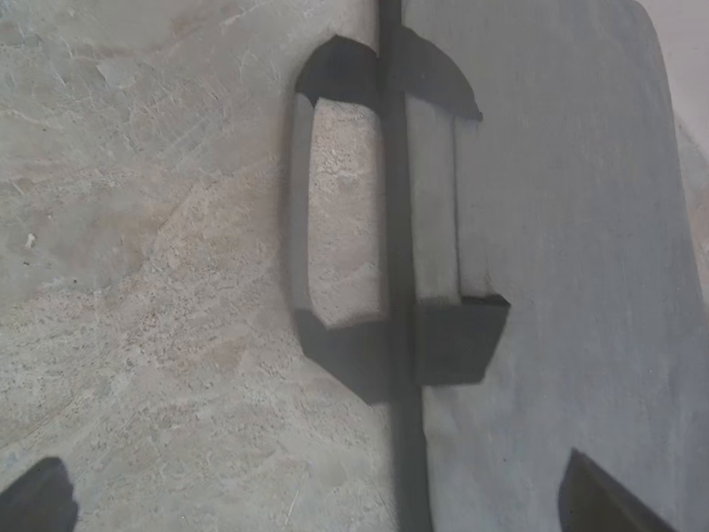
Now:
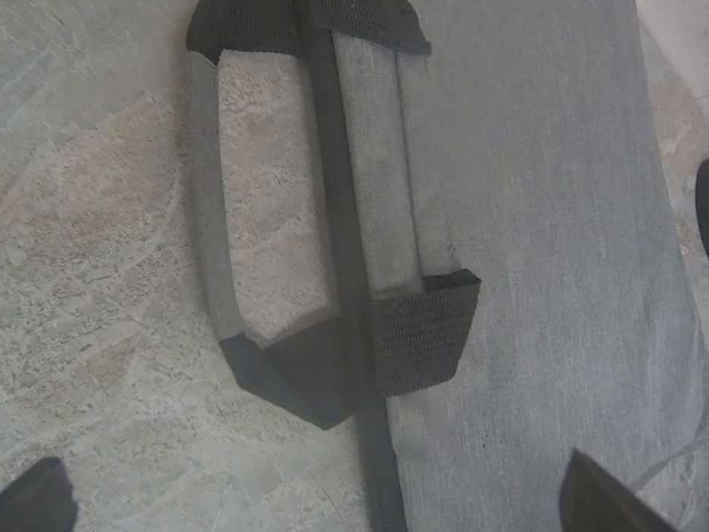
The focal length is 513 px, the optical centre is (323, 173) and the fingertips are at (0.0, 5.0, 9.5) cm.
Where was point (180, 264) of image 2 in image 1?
[282, 285]
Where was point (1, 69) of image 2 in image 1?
[176, 128]
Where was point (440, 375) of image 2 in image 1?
[469, 377]
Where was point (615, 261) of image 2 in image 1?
[641, 330]
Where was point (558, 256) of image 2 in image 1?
[585, 310]
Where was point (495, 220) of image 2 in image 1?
[528, 265]
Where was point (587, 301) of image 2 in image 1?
[611, 358]
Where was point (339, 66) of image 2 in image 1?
[408, 119]
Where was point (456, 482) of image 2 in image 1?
[477, 481]
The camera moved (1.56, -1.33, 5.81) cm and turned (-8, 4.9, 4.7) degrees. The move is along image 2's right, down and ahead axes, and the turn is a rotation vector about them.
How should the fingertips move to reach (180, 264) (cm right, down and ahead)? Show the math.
In image 1: (282, 285)
Lens distortion: small
Without the rotation = (282, 285) rotated by (8, -4.9, -4.7) degrees = (245, 217)
Disparity in x = 245 - 180 = 65 px
Pixels from centre = 245 - 323 = -78 px
Depth = (focal length * move right - pixels from centre * move ahead) / disparity = (513 * 1.56 - (-78) * 5.81) / 65 = (800.28 - (-453.18)) / 65 = 1253.46 / 65 = 19.3 cm
Right of the camera ~ -5.3 cm
Down from the camera ~ 3.2 cm
Offset = (right, down, depth) - fingertips = (-5.3, 3.2, 19.3) - (0.0, 5.0, 9.5) = (-5.3, -1.8, 9.8) cm
Would closing now pinch that exact spot? no
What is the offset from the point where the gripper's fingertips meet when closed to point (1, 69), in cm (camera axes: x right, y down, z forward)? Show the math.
In image 1: (176, 128)
Lens distortion: small
Without the rotation = (176, 128) rotated by (8, -4.9, -4.7) degrees = (117, 67)
Disparity in x = 117 - 1 = 116 px
Pixels from centre = 117 - 323 = -206 px
Depth = (focal length * move right - pixels from centre * move ahead) / disparity = (513 * 1.56 - (-206) * 5.81) / 116 = (800.28 - (-1196.86)) / 116 = 1997.14 / 116 = 17.2 cm
Right of the camera ~ -10.8 cm
Down from the camera ~ -3.3 cm
Offset = (right, down, depth) - fingertips = (-10.8, -3.3, 17.2) - (0.0, 5.0, 9.5) = (-10.8, -8.3, 7.7) cm
Would closing now pinch that exact spot? no
